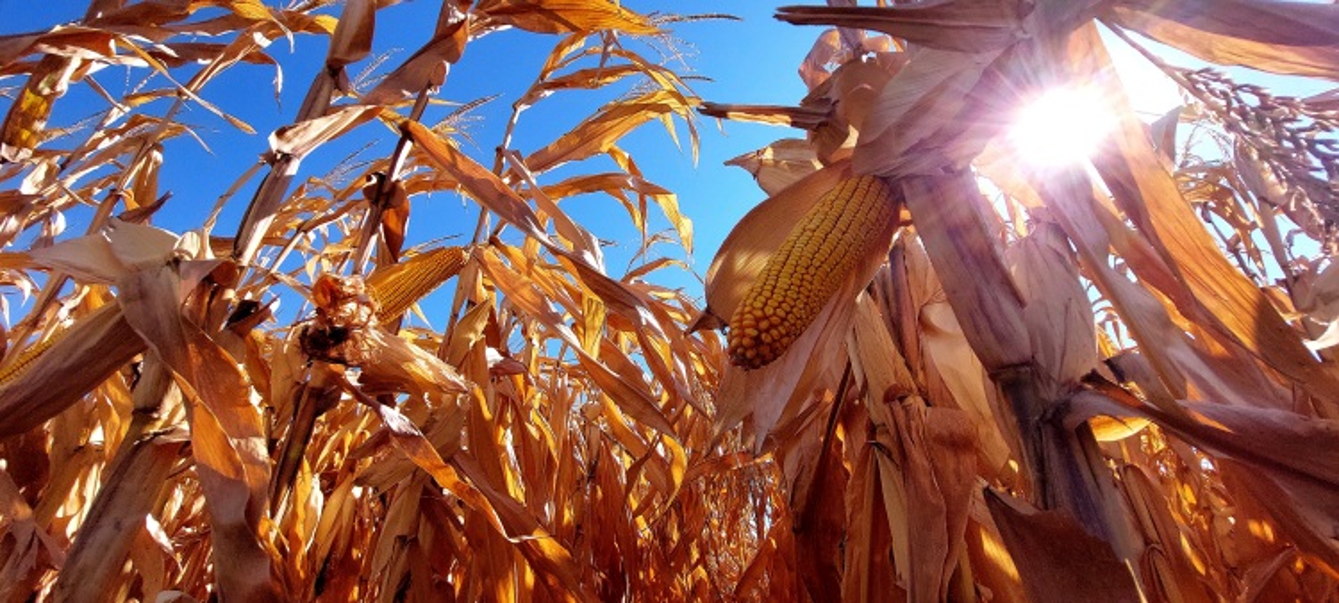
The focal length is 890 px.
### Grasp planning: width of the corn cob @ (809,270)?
It measures about 4.8 centimetres.

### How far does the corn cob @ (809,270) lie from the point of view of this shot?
Its depth is about 58.2 centimetres.

